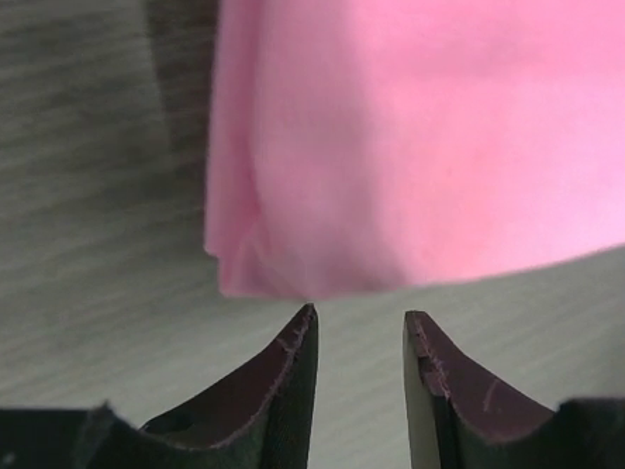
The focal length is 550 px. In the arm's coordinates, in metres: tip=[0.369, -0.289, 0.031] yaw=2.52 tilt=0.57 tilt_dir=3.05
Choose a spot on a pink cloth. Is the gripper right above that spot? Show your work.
Pink cloth: at (610, 89)
Where the gripper would land: (333, 279)
Error right in the image ≈ 0.064 m
Error up in the image ≈ 0.055 m
Image right, in the arm's axes = (cos(yaw), sin(yaw)) = (cos(2.52), sin(2.52)) = (-0.813, 0.582)
Image up, in the arm's axes = (-sin(yaw), cos(yaw)) = (-0.582, -0.813)
Move = error right · image right + error up · image up = 0.064 · (-0.813, 0.582) + 0.055 · (-0.582, -0.813) = (-0.084, -0.007) m
New position = tip + move = (0.369, -0.289) + (-0.084, -0.007) = (0.285, -0.296) m
Distance to move = √((-0.084)² + (-0.007)²) = 0.084 m
Lined up (within 0.02 m)? 0.084 ≥ 0.02, so no
